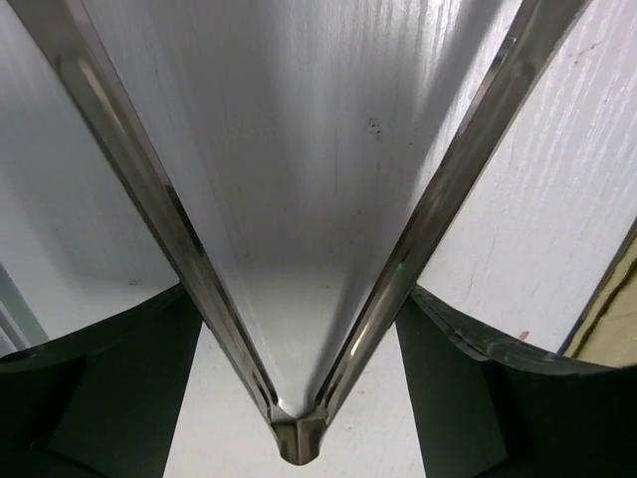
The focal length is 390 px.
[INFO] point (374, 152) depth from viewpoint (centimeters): 12
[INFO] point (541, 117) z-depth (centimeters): 11
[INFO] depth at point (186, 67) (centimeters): 10
